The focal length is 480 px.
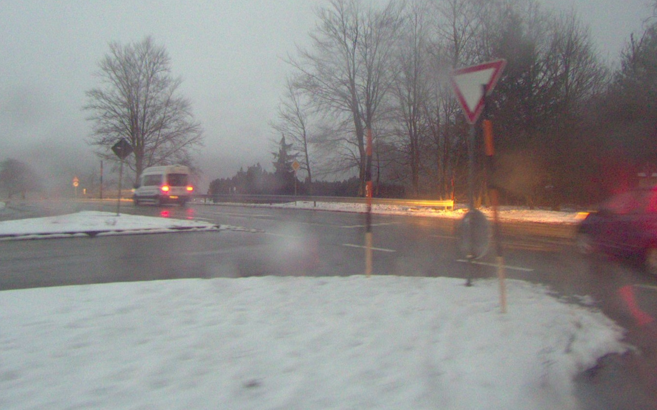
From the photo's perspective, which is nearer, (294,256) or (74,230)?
(294,256)

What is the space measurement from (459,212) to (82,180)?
4898 cm

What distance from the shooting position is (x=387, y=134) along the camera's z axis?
30489 mm

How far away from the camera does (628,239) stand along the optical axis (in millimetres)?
9124

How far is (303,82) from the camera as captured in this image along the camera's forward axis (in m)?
32.7

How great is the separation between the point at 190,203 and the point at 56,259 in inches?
950

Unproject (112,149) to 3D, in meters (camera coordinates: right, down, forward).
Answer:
(-7.88, -1.95, 16.64)

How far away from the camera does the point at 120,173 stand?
17.2 meters

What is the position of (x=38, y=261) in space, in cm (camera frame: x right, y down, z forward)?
(-472, 90, 741)

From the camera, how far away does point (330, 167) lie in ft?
120

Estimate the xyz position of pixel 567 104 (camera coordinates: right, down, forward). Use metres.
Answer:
(12.74, -5.26, 27.10)

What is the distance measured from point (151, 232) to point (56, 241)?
8.68 ft

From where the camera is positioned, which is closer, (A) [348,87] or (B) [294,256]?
(B) [294,256]

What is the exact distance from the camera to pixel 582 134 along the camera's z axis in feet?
95.4

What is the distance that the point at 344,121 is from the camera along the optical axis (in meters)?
35.1

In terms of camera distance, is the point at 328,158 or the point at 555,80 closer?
the point at 555,80

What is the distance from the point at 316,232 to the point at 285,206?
1642cm

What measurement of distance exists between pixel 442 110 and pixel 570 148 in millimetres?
22569

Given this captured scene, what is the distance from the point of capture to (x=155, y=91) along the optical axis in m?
46.1

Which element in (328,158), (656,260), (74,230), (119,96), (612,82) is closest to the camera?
(656,260)

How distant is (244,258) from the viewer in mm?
8589

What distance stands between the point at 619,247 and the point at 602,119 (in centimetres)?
2631

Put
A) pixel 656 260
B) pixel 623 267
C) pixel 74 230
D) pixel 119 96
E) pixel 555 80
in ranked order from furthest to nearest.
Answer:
1. pixel 119 96
2. pixel 555 80
3. pixel 74 230
4. pixel 623 267
5. pixel 656 260
